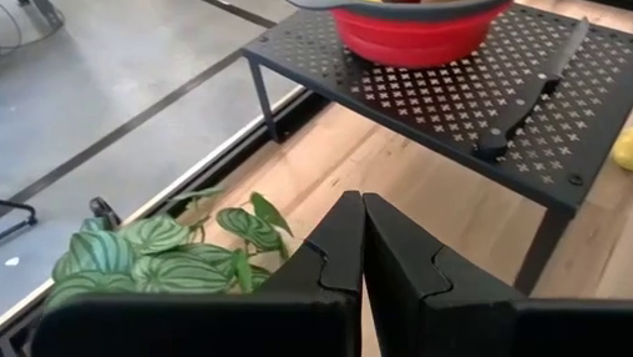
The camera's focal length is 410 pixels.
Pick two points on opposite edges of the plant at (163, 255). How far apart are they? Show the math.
Physical span ≈ 16.2 cm
Endpoints: (52, 273), (280, 238)
Apparent span = √((280 - 52)² + (273 - 238)²) = 231 px
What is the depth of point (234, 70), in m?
2.12
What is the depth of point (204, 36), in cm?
238.6
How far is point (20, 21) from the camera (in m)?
2.73
